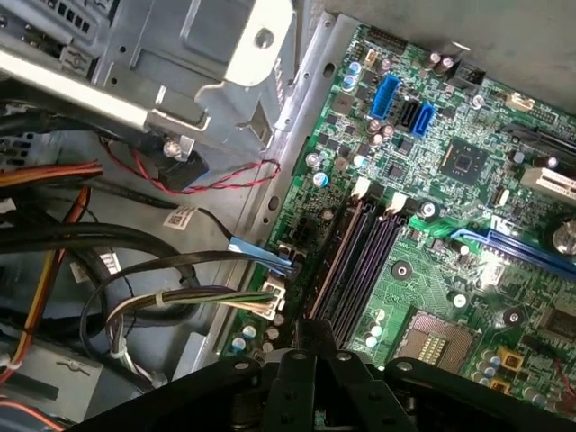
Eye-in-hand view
Q1. Which is farther from the spot the photo was taken from, the surface at 292,52 or the surface at 264,412?
A1. The surface at 292,52.

Q2. Let me know how far beyond the surface at 491,33 the surface at 125,88 sits along the viewing direction. Report lengths in metres. Round it.
A2. About 0.05 meters.

Q3. What distance is the surface at 175,400 from the camera at (metres)? Round it.
A3. About 0.09 meters.

Q4. What distance is the surface at 267,98 from the camera at (metres)? Round it.
A4. About 0.12 meters.

Q5. At what distance from the camera does the surface at 61,211 appear (metres)? Round it.
A5. About 0.21 meters.

Q6. Judging from the image, how far is the surface at 292,52 from the surface at 491,33 (metres)? Round it.
A6. About 0.10 meters.

Q7. Let me check the distance from the surface at 267,98 to the surface at 175,400. Report lengths in metres. Round it.
A7. About 0.09 meters.

